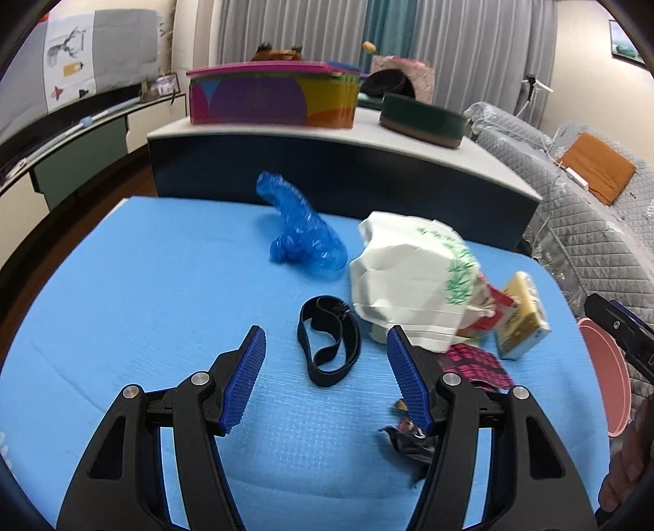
* **closer: the blue mat located at <135, 310> or the colourful box located at <269, 95>:** the blue mat
* **pixel <372, 54> or pixel <372, 302> farther away:** pixel <372, 54>
* **depth at the crumpled white bag located at <408, 282>:** 6.7 inches
* **pixel <221, 206> camera distance:** 12.2 inches
* **pixel <238, 247> depth beyond pixel <410, 246>:** 3.3 inches
